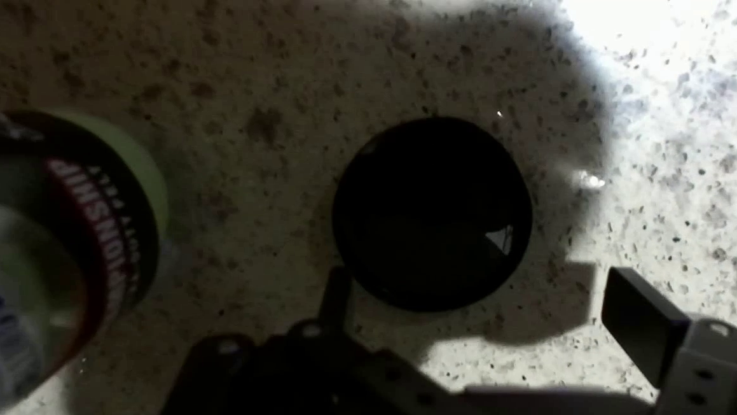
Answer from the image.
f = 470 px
What's the black lid's width? Use centimeters. Number only.
=> 7.6
How far does the black lid lie from the point of view of this shot? Use centimeters. Number only.
=> 18.2
